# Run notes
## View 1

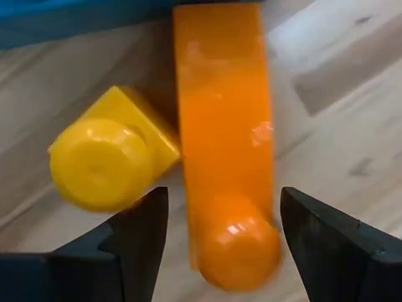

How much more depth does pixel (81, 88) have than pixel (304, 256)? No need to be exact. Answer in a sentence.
Along the depth axis, pixel (81, 88) lies beyond pixel (304, 256) by 3 centimetres.
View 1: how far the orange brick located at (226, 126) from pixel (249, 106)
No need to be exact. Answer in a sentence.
The Euclidean distance from the orange brick located at (226, 126) to pixel (249, 106) measures 1 centimetre.
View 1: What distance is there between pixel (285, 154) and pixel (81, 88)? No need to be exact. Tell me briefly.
From pixel (285, 154) to pixel (81, 88) it is 10 centimetres.
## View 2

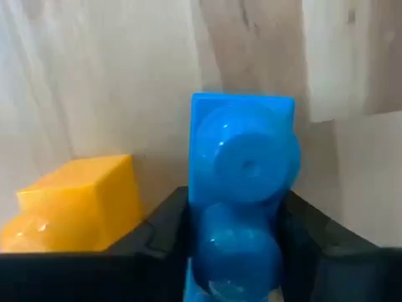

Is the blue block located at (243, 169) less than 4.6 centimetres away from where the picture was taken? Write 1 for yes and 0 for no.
0
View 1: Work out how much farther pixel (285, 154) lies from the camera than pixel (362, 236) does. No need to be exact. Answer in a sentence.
Behind pixel (362, 236), at a greater camera distance, sits pixel (285, 154), by 7 centimetres.
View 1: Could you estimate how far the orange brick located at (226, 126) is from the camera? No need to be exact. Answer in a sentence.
The orange brick located at (226, 126) has a depth from the camera of 9 centimetres.
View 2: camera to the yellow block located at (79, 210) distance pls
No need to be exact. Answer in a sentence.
By my estimate, the yellow block located at (79, 210) is 9 centimetres from the camera.
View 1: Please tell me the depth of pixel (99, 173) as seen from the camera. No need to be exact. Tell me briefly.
The camera's distance to pixel (99, 173) comes out to 8 centimetres.
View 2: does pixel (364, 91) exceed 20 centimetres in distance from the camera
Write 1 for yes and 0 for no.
0
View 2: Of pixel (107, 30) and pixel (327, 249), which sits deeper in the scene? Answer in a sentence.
Measured from the camera, the farther of pixel (107, 30) and pixel (327, 249) is pixel (107, 30).
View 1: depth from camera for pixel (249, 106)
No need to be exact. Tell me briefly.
The z-distance from the camera to pixel (249, 106) is 9 centimetres.
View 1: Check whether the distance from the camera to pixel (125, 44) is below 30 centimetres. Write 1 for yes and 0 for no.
1
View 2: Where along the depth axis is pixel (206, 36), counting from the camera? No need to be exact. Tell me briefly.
Pixel (206, 36) is at a depth of 11 centimetres.
